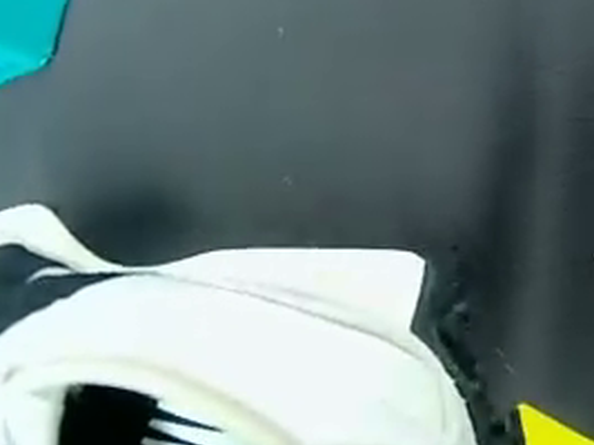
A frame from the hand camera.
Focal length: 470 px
How far is pixel column 343, row 76 from where the picture was taken? (in centimetres) Answer: 20.3cm
Guess how far the shoe located at column 194, row 388 is from the lens. (in centimetres) Answer: 7.9cm
Does pixel column 432, row 199 lie farther from the camera than pixel column 288, row 392? Answer: Yep
distance from the shoe located at column 194, row 388 to pixel column 370, row 85? (in centimetres) Answer: 15.6cm
Length of the straight line joining pixel column 343, row 76 and pixel column 288, row 392? (in centimetres) Answer: 15.7cm
Pixel column 208, row 328 closer than 15cm to the lens? Answer: Yep
Estimate depth: pixel column 403, row 277. (in centimetres) Answer: 11.9cm
